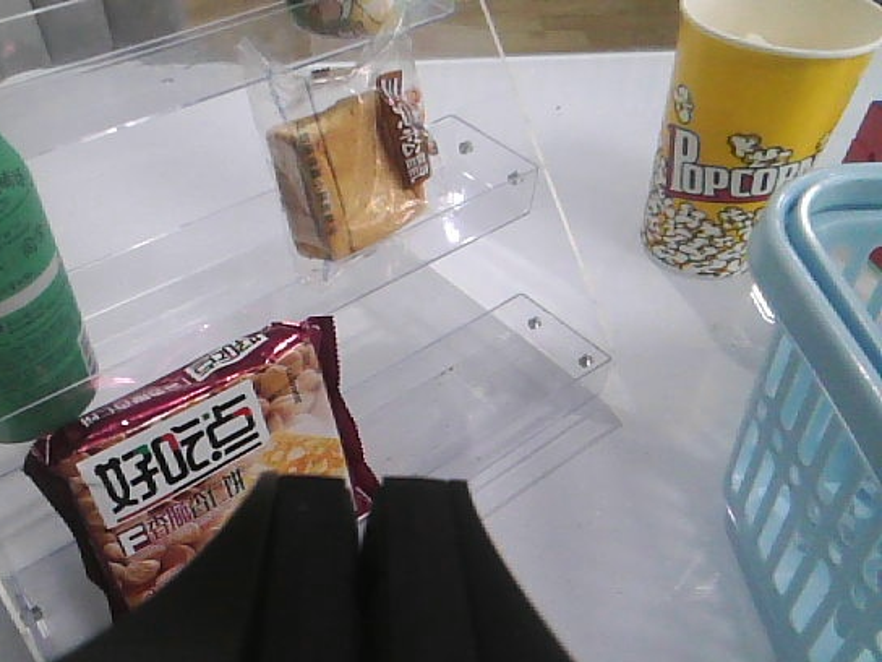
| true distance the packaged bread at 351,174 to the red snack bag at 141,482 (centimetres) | 19 |
